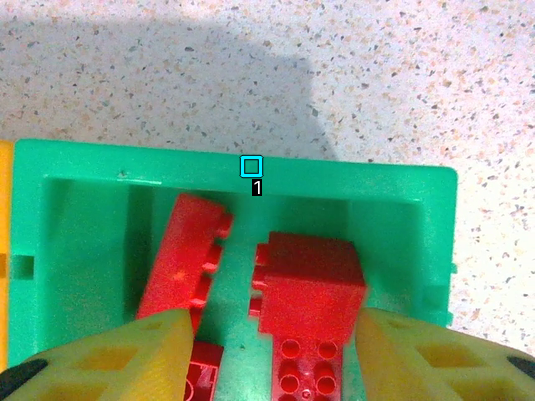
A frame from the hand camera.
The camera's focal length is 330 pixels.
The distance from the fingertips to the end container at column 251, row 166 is 1.8 inches.
